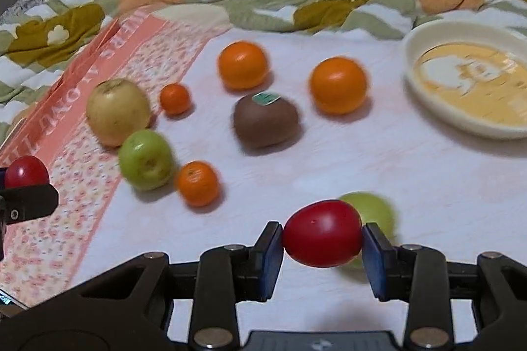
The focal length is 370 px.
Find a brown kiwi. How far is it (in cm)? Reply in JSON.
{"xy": [266, 120], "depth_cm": 31.9}
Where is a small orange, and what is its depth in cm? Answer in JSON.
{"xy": [338, 80], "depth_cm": 34.0}
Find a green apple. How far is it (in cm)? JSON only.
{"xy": [146, 157], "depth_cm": 28.6}
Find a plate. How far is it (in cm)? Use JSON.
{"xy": [491, 82], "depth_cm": 38.7}
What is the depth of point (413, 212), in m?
0.286
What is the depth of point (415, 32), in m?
0.404
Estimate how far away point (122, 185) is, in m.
0.316
